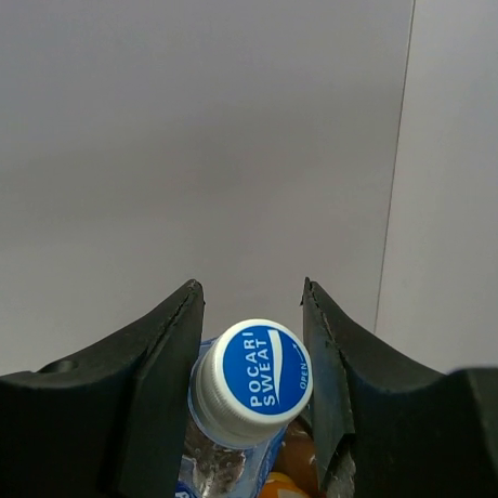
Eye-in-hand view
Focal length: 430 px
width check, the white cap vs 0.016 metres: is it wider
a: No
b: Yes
b
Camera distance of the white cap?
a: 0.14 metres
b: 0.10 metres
b
